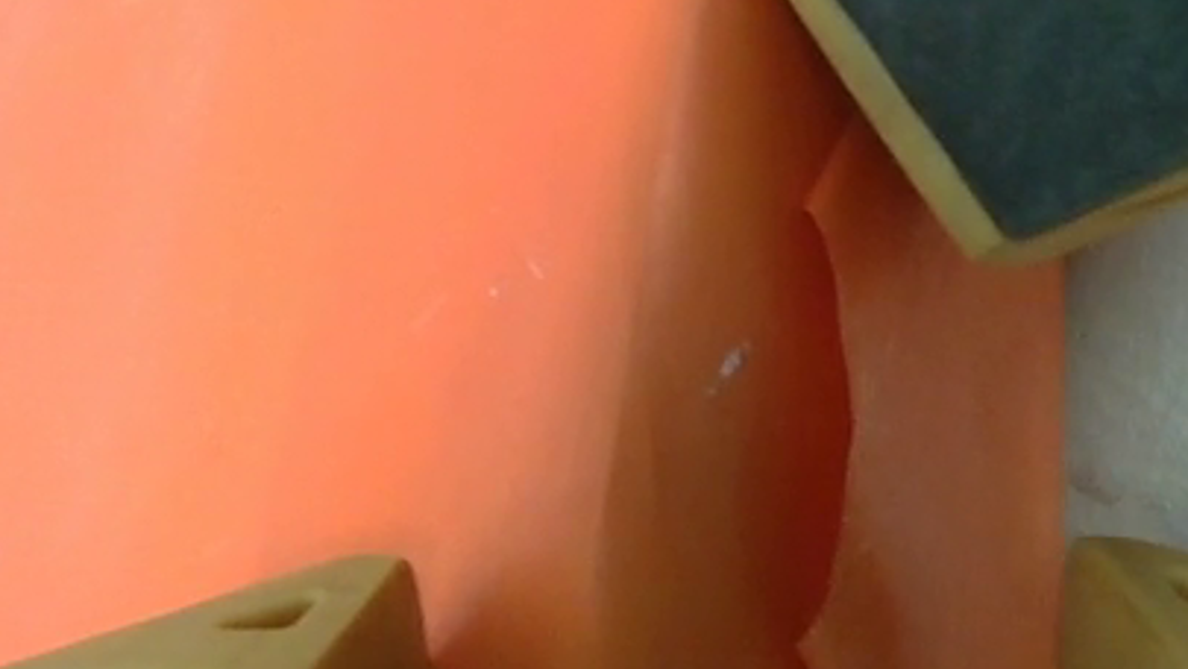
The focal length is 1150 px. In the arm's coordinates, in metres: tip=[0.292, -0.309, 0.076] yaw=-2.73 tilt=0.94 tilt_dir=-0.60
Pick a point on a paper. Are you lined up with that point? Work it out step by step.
Paper: pixel (385, 154)
Spot straight below the gripper: (734, 595)
Error right in the picture ~ -0.032 m
Error up in the picture ~ 0.040 m
Picture right, in the arm's axes = (cos(yaw), sin(yaw)) = (cos(-2.73), sin(-2.73)) = (-0.916, -0.400)
Picture up, in the arm's axes = (-sin(yaw), cos(yaw)) = (0.400, -0.916)
Move = error right * picture right + error up * picture up = -0.032 * (-0.916, -0.400) + 0.040 * (0.400, -0.916) = (0.045, -0.024) m
Target = tip + move = (0.292, -0.309) + (0.045, -0.024) = (0.337, -0.333) m
Distance to move = sqrt(0.045**2 + (-0.024)**2) = 0.051 m
Lined up (within 0.02 m)? 0.051 >= 0.02, so no
